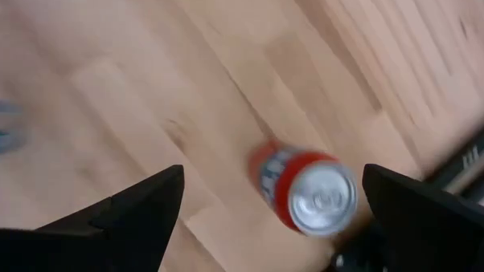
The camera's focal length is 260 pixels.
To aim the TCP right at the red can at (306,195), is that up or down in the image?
Down.

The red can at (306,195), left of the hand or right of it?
Going by the photo, right.

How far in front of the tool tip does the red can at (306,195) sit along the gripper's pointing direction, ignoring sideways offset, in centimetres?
5.9 cm more.

